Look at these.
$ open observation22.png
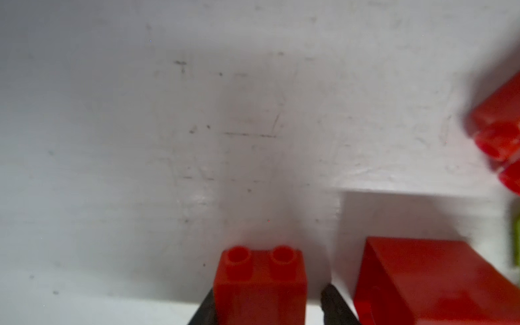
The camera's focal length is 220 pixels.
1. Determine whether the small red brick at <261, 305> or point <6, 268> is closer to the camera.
small red brick at <261, 305>
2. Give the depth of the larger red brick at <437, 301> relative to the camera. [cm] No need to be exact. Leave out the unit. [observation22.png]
6
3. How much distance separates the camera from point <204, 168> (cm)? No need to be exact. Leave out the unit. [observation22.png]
8
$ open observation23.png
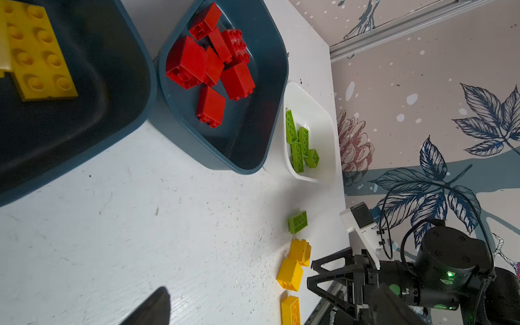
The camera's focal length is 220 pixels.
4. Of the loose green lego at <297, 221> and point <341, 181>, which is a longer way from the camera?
point <341, 181>
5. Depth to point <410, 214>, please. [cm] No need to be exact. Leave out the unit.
70
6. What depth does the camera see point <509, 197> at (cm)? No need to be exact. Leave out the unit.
56
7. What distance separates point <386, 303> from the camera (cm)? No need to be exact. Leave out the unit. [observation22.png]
7
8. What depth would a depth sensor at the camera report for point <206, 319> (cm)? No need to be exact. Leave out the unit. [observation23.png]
28
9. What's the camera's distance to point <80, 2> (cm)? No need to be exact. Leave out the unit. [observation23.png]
18
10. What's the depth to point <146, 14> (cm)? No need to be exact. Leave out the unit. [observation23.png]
26
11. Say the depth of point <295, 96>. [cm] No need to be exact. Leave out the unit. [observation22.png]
7
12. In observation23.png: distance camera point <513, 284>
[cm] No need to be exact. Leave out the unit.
28
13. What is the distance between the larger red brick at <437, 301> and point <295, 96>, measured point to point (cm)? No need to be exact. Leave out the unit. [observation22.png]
7
